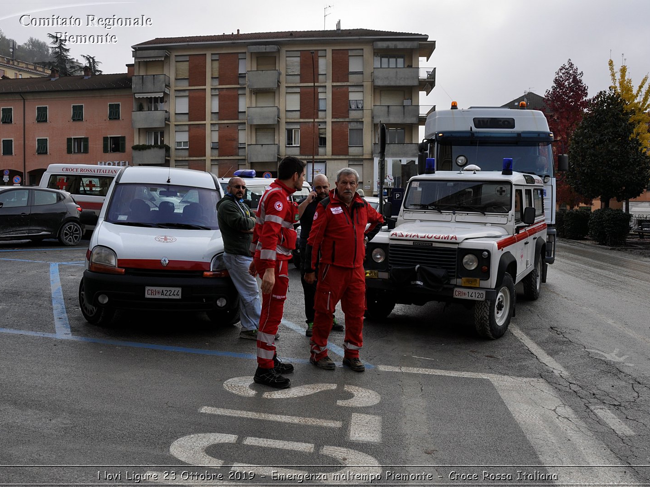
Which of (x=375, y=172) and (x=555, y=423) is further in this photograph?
(x=375, y=172)

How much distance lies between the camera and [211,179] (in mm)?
8775

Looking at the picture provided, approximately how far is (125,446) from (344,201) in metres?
3.01

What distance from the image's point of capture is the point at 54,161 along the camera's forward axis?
53.6 meters

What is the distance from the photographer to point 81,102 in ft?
174

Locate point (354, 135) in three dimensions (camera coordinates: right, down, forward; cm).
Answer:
(228, -842, 4861)

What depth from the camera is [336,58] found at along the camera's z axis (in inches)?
1926

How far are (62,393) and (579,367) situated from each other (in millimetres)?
4941

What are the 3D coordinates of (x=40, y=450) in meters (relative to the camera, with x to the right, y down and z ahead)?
(-1.77, 1.29, 3.87)

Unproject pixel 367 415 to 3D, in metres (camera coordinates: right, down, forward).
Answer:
(0.33, 1.31, 4.73)

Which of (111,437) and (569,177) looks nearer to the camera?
(111,437)

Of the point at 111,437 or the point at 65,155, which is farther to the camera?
the point at 65,155

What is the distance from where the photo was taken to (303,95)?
49260mm

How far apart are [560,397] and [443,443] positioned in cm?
171

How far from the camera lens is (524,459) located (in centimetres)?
400

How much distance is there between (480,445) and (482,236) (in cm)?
377

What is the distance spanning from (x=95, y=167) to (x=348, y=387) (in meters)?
19.3

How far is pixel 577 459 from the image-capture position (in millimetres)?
4034

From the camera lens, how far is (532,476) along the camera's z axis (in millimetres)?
3778

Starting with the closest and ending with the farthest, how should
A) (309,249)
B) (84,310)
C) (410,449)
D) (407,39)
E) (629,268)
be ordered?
1. (410,449)
2. (309,249)
3. (84,310)
4. (629,268)
5. (407,39)

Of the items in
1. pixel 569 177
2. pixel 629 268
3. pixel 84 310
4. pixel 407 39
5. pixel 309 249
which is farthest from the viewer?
pixel 407 39

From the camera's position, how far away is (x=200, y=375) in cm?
566

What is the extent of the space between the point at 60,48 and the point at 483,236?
273ft
